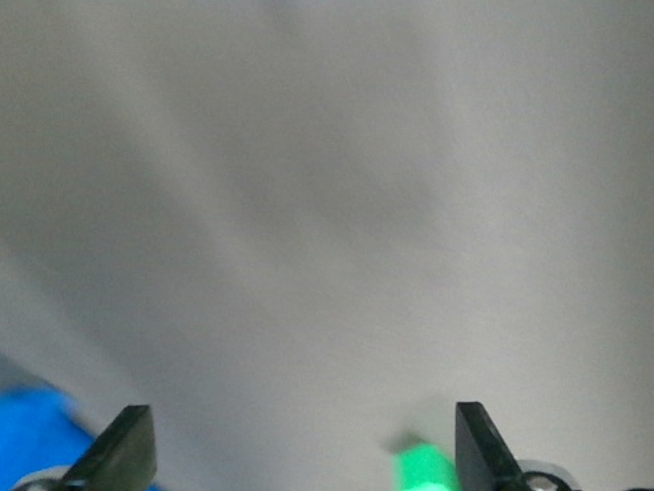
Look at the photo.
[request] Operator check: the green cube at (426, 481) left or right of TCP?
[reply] right
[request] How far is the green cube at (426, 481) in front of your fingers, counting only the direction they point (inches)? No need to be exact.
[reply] 8
